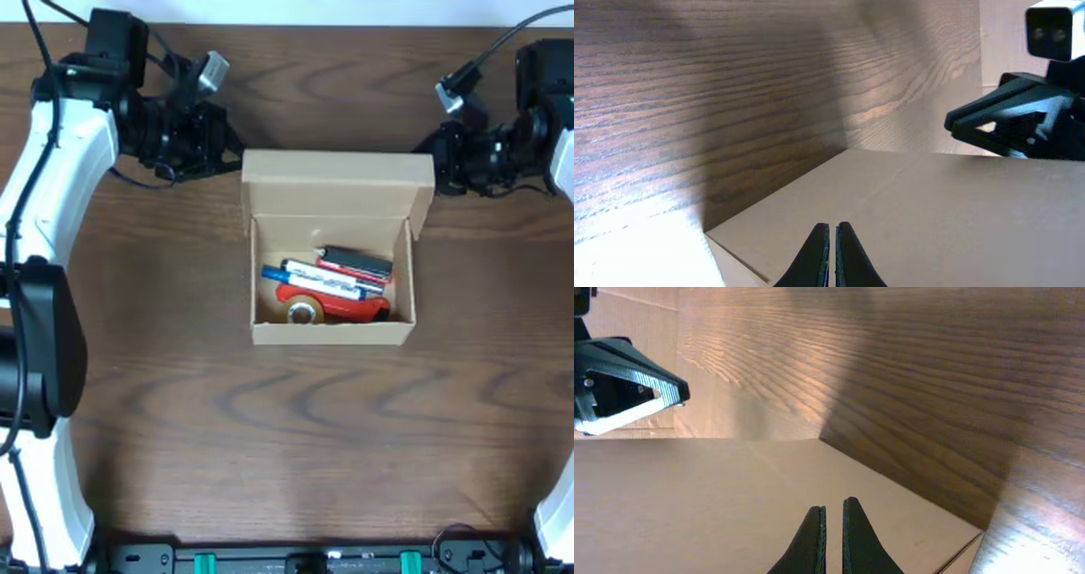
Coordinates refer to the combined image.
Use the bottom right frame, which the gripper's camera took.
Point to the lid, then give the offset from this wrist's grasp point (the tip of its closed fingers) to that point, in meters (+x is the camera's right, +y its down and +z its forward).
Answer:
(694,502), offset (-0.072, 0.005, 0.046)

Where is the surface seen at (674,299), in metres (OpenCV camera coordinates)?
(-0.468, -0.396, 0.784)

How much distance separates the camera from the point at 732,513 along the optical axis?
138 mm

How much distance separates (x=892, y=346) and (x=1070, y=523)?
0.17m

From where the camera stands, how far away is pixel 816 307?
1.000 ft

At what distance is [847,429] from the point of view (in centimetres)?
27.8

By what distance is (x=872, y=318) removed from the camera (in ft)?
0.81

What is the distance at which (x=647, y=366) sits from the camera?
196mm

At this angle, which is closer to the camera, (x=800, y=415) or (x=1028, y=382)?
(x=1028, y=382)

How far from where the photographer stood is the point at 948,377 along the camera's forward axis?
0.20 metres

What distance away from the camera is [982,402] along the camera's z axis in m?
0.18

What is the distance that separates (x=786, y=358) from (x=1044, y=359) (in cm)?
28.1

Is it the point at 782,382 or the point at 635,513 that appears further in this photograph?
the point at 782,382

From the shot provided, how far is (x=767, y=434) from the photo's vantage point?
406 mm

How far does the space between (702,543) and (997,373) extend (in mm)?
200

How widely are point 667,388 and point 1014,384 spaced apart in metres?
0.24

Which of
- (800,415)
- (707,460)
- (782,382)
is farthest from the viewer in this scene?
(782,382)

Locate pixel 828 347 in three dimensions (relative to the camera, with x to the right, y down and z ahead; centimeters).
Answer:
(0.2, -9.3, 29.3)
